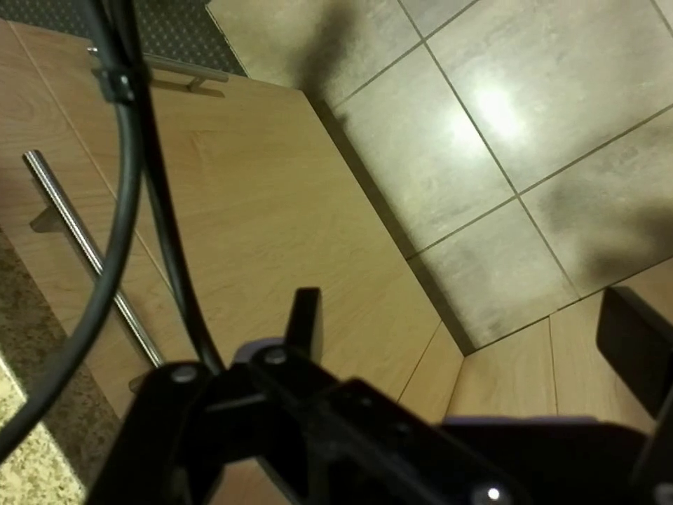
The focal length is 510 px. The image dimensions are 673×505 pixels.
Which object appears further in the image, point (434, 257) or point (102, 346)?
point (434, 257)

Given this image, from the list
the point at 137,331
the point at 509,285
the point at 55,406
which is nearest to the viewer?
the point at 55,406

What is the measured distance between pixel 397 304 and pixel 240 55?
0.667 meters

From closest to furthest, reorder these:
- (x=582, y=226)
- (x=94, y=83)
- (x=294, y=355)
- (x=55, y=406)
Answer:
(x=294, y=355), (x=55, y=406), (x=94, y=83), (x=582, y=226)

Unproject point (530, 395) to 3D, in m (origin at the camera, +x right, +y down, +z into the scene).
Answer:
(0.240, 0.177, 0.623)

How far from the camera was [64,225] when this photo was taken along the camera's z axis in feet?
1.147

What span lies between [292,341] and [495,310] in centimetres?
94.1

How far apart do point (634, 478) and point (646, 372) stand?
0.070 m

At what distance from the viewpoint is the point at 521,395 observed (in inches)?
25.14

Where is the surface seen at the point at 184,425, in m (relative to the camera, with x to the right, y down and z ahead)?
(-0.027, 0.031, 0.094)

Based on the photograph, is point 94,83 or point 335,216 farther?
point 335,216

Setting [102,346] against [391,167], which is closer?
[102,346]

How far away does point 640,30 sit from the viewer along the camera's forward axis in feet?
2.757

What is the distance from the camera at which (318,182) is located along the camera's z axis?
804mm

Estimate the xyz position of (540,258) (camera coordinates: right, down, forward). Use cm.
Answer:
(38.9, 1.1, 95.7)

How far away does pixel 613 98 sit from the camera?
2.857ft

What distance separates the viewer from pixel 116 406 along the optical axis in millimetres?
335

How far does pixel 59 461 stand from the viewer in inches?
10.51

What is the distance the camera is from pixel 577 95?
89.1 cm

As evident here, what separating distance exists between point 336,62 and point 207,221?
0.643m

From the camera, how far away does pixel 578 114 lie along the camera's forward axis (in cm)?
89.5

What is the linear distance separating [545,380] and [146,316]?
48.7 cm

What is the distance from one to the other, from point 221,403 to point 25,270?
24.6 centimetres
